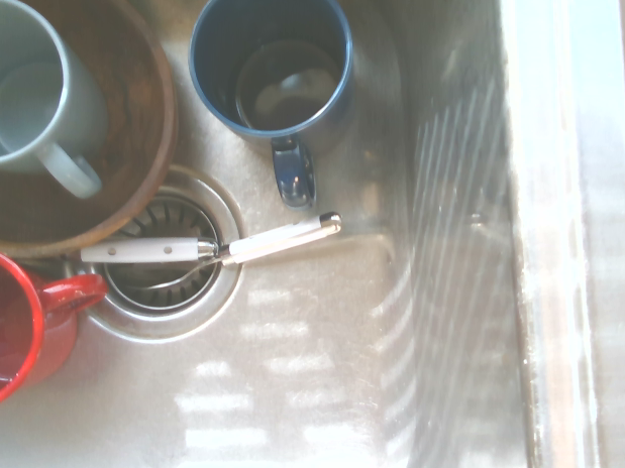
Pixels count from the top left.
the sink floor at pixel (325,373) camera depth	403 mm
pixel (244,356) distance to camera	406 mm
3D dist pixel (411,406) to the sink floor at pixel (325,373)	60 mm
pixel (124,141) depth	403 mm
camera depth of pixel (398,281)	406 mm
